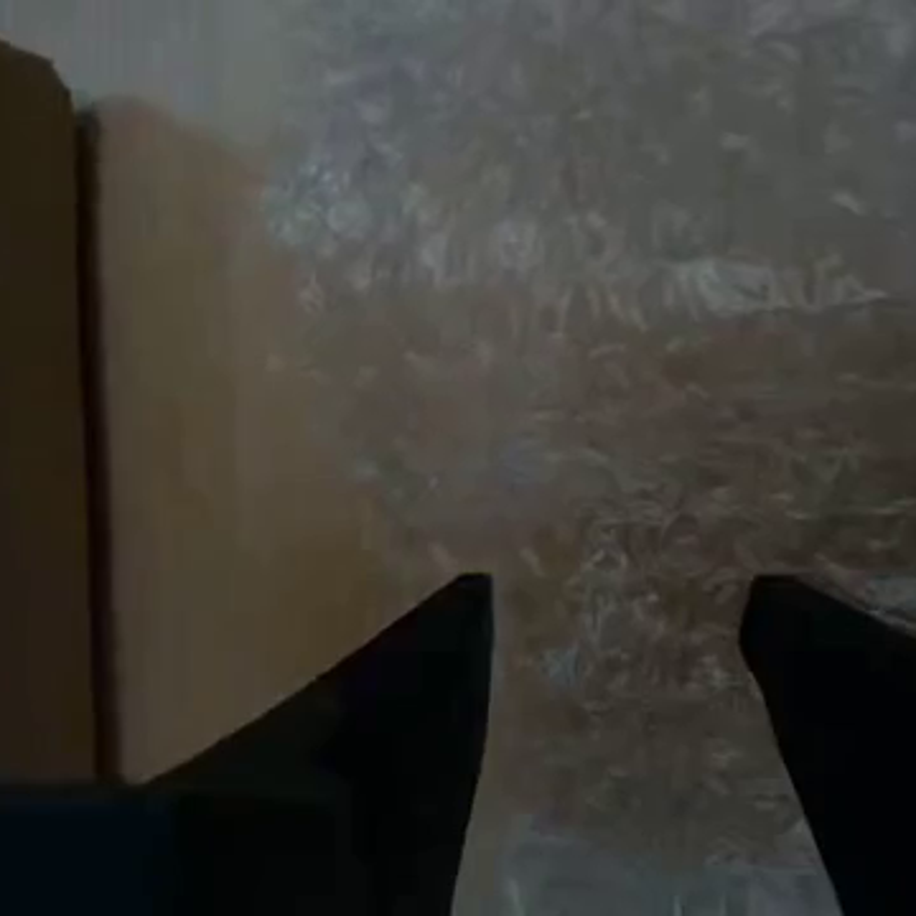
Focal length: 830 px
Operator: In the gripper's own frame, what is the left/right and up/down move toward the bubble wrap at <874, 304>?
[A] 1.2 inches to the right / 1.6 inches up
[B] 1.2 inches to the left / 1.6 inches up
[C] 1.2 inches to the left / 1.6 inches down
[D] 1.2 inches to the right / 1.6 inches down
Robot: A
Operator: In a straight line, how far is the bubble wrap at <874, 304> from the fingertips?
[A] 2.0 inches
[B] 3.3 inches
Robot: A
